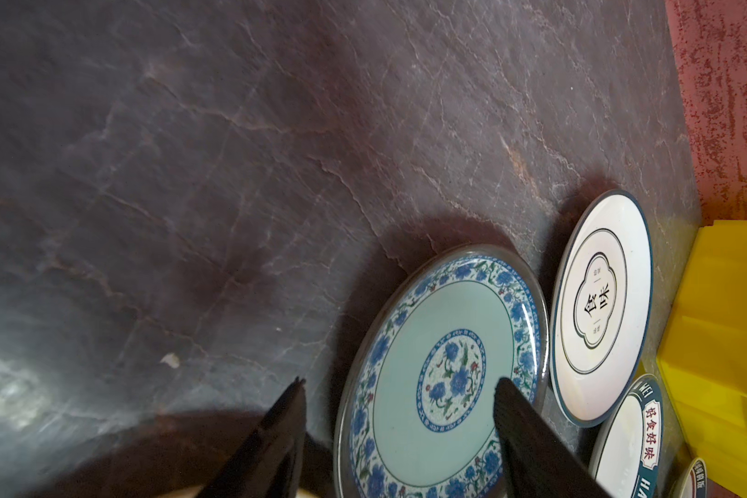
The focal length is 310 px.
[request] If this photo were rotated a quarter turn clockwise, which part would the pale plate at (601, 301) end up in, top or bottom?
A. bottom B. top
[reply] A
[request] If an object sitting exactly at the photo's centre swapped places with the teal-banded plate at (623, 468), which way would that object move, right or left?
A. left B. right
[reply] B
